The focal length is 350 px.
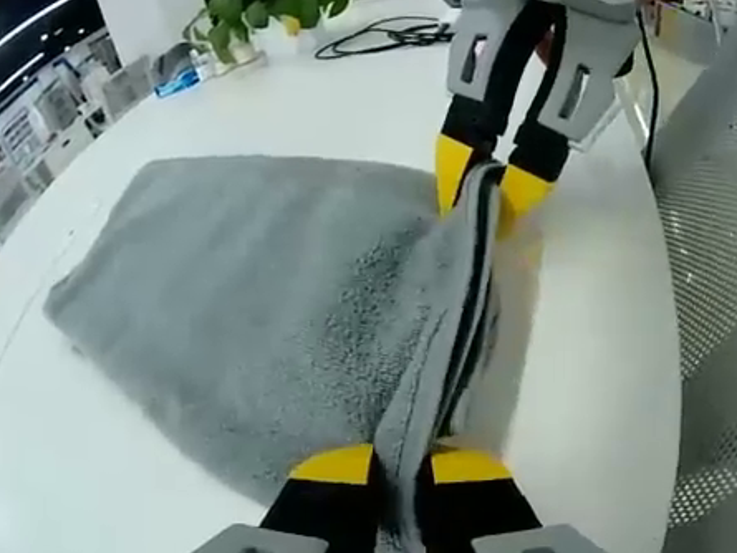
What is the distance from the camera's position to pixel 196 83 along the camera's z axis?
0.690 metres

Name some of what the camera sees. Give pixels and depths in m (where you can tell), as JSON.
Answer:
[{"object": "black cable", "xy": [368, 38]}, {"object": "white desk", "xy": [45, 522]}, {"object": "grey towel", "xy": [260, 307], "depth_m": 0.164}]

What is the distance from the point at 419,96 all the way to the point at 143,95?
2.773 m

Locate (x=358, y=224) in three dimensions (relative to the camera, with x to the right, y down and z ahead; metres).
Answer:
(-0.006, -0.027, 0.184)

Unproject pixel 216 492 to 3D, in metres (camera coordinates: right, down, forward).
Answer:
(-0.070, 0.092, 0.122)

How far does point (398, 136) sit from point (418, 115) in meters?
0.044

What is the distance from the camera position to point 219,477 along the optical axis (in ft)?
0.402

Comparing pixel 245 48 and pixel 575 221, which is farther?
pixel 245 48

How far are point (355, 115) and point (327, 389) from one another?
27.0cm

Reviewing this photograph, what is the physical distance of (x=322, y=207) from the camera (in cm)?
20.0

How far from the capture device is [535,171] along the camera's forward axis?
0.464ft

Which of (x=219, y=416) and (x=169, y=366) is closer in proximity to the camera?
(x=219, y=416)

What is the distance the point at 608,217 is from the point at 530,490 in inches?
6.29

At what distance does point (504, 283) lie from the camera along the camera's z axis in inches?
6.28

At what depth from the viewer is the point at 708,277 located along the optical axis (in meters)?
0.114

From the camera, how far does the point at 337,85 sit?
1.283 ft

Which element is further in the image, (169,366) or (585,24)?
(169,366)

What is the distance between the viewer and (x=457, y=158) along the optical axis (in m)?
0.167
